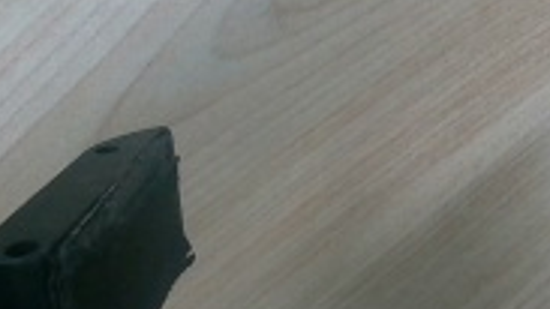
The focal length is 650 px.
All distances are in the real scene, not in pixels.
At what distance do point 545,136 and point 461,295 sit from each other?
0.122 feet

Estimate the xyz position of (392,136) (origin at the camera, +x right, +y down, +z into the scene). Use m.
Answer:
(0.024, -0.004, 0.133)

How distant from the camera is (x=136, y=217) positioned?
0.092 meters

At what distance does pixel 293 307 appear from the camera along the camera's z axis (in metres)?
0.135

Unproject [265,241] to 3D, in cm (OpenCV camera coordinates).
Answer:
(-0.1, 1.8, 13.6)

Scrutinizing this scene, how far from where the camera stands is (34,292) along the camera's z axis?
73 millimetres

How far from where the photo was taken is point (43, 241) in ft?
0.252

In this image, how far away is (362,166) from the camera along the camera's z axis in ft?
0.438

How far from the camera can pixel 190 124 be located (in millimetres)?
140

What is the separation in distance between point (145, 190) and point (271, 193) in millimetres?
45

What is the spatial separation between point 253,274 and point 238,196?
0.016 meters

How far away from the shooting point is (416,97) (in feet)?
0.433

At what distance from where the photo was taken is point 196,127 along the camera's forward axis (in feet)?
0.457

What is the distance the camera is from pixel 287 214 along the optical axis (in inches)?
5.35

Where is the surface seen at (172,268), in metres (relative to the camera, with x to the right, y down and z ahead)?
(-0.016, 0.018, 0.106)

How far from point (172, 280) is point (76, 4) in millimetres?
69

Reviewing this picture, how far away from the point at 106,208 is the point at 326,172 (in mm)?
58

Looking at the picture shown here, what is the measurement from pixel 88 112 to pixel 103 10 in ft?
0.070
